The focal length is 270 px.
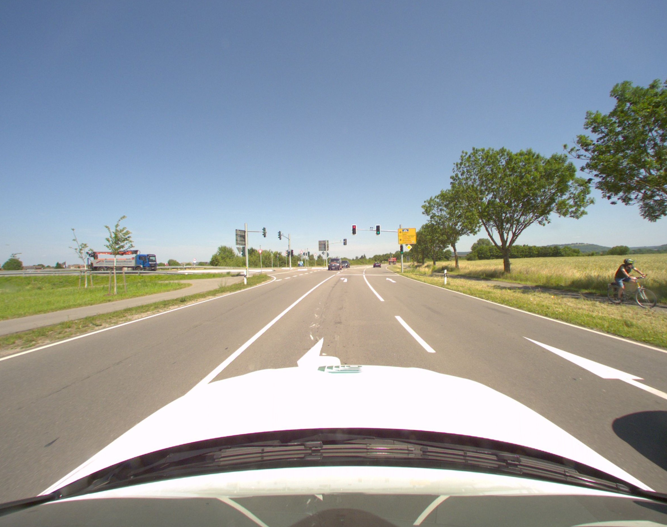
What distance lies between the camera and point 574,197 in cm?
2171

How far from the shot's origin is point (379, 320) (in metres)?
6.99

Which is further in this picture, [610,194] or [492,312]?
[610,194]

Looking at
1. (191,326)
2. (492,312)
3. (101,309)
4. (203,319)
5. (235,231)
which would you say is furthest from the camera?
(235,231)

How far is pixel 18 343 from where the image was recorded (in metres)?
5.66

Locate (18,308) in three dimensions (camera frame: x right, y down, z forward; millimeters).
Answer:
(-13704, 1943, 12068)

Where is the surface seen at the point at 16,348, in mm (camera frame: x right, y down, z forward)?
(-6055, 1595, 5296)

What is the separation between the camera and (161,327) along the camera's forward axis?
6.71 m

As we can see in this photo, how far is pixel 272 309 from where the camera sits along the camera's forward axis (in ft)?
29.1

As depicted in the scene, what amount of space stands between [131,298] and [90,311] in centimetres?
454

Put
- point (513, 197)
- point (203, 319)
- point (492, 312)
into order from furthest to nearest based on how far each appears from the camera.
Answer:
point (513, 197), point (492, 312), point (203, 319)

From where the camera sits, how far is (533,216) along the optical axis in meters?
25.8

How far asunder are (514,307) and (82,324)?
42.1 ft

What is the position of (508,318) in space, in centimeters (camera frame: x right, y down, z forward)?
(470, 145, 731)

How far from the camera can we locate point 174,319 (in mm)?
7655

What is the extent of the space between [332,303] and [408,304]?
2666 mm

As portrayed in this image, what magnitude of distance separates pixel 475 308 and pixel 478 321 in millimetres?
2298

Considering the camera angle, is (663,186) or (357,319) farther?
(663,186)

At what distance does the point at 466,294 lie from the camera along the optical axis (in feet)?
40.6

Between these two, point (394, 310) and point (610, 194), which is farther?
point (610, 194)

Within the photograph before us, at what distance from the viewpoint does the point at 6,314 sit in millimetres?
10170

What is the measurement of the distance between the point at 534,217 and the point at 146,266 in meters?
51.9

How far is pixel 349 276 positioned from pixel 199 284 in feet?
44.3
